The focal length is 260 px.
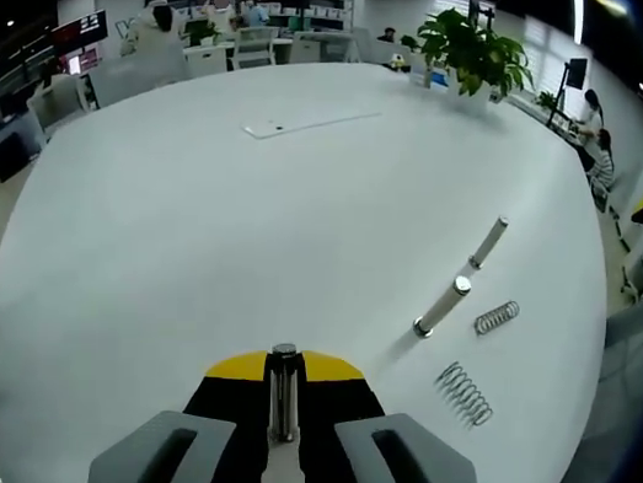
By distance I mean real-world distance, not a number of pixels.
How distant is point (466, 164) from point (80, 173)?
0.648 m

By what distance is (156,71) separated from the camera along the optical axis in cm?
73.3

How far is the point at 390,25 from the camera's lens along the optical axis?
455.3cm

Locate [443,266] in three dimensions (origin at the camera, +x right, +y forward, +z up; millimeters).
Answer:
(114, 223, -23)

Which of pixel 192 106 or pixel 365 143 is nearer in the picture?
pixel 365 143

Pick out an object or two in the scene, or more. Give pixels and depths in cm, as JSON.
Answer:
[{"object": "metal pin", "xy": [284, 392], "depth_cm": 11.1}]

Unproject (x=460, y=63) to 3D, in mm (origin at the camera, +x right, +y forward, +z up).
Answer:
(409, 524, 485)

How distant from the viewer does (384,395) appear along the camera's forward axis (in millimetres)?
144

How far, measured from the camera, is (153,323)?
154mm

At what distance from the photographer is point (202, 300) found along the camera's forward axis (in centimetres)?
17.5

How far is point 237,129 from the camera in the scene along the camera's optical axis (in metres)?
0.379

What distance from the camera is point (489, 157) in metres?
0.428

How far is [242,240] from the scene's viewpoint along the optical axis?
0.220 m

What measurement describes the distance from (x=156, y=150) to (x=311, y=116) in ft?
0.911

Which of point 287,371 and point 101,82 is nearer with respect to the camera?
point 287,371

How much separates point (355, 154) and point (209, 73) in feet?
8.583

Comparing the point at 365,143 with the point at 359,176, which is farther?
the point at 365,143

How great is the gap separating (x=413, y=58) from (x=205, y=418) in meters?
1.056
